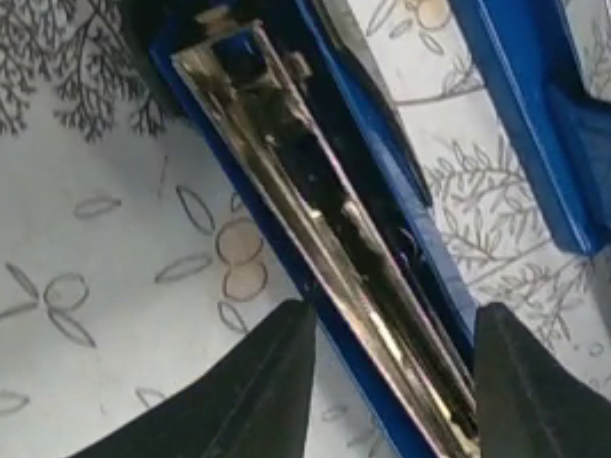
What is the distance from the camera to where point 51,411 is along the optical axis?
156 millimetres

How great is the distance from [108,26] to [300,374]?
0.199ft

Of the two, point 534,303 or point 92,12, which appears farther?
point 534,303

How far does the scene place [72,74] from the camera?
5.51 inches

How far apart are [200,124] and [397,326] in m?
0.053

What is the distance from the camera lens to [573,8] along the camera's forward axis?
16.3cm

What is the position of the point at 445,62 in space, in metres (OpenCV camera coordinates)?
(0.028, -0.033, 0.176)

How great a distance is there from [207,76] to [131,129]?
22 millimetres

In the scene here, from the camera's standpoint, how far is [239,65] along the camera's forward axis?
13.3 cm

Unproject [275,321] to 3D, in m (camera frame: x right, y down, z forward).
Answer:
(-0.004, 0.014, 0.134)

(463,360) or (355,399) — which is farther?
(355,399)

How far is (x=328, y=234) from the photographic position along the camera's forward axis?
0.149 metres

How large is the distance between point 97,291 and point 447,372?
2.59 inches

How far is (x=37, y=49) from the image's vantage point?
136 millimetres

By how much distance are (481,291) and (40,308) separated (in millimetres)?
98

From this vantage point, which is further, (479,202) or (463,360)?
(479,202)

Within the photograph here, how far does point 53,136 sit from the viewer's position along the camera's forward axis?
14.1 cm

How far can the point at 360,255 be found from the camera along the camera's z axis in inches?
6.04

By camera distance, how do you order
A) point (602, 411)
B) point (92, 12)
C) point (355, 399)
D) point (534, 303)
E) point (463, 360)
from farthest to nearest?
1. point (534, 303)
2. point (355, 399)
3. point (463, 360)
4. point (92, 12)
5. point (602, 411)

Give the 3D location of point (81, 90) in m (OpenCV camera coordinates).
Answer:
(-0.034, -0.021, 0.141)

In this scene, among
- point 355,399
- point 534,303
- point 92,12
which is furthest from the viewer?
point 534,303

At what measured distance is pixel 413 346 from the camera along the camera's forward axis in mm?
164

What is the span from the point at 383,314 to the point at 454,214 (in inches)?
1.57
